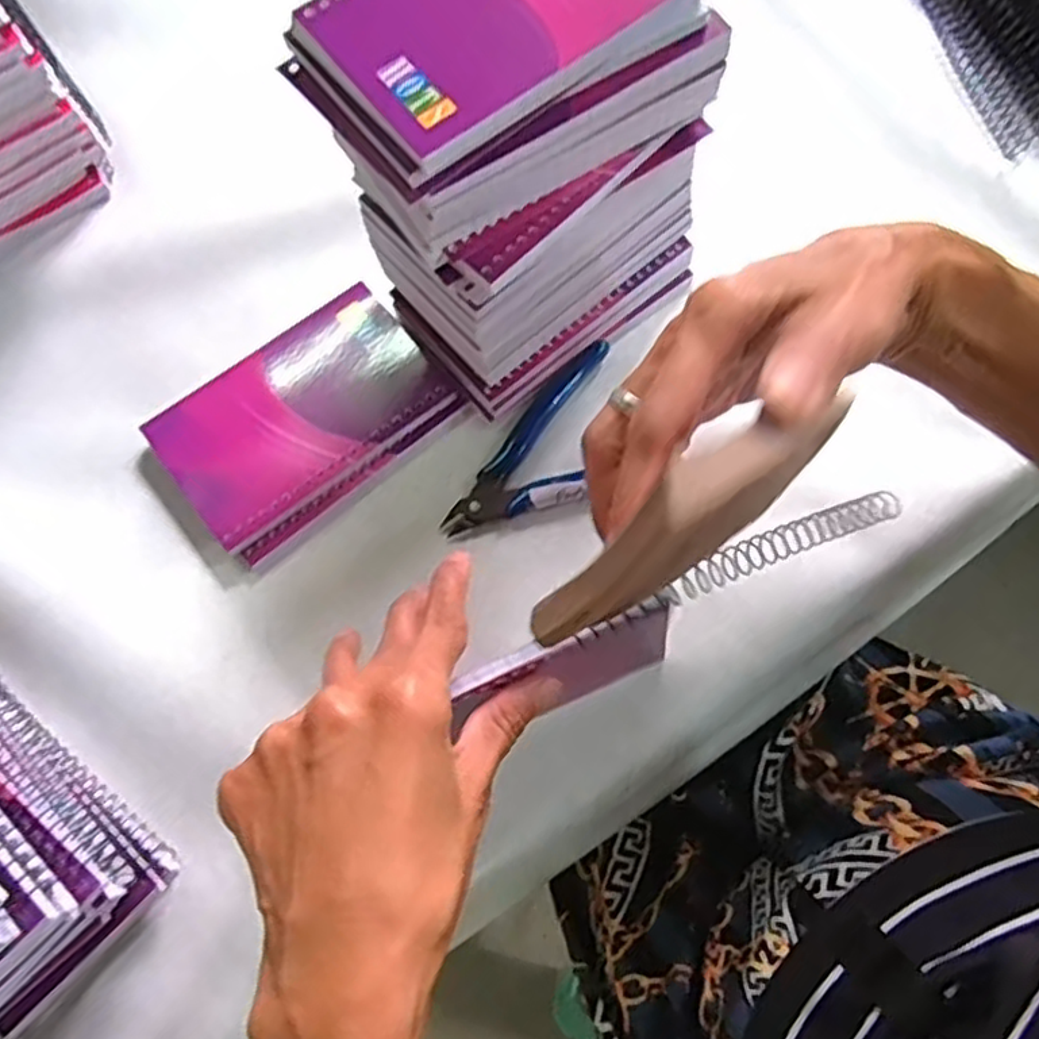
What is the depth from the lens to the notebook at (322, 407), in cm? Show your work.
Opposite edges: (190, 508), (417, 346)
Physical size across the line of sight: about 13.5 cm
Size in pixels = sqrt((417 - 190)^2 + (508 - 346)^2) = 279 px
Focal length: about 810 px
Distance = focal length * physical size / size in pixels = 810 * 13.5 / 279 = 39.2 cm
